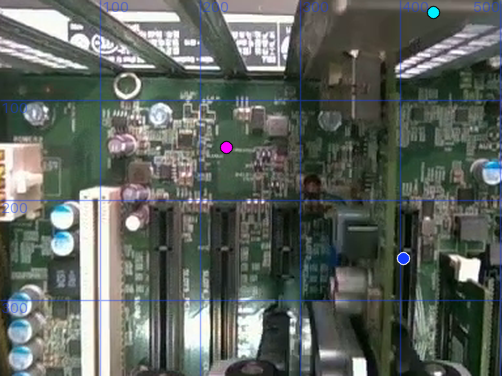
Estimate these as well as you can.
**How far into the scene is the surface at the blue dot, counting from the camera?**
0.171 m.

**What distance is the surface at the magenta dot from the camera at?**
Roughly 0.180 m from the viewpoint.

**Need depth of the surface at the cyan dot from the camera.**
The camera is 0.070 m from the surface at the cyan dot.

